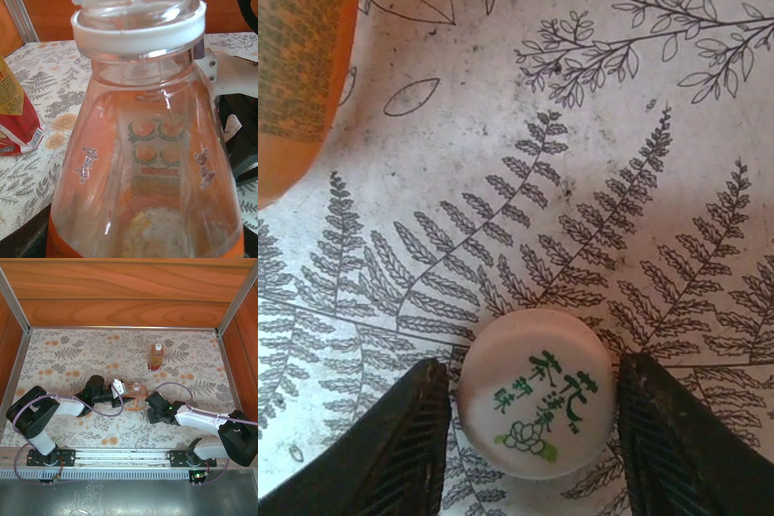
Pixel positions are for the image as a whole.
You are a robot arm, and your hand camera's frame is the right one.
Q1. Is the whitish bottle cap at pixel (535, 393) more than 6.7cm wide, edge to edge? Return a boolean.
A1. False

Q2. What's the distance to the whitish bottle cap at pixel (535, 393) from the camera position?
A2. 9.0cm

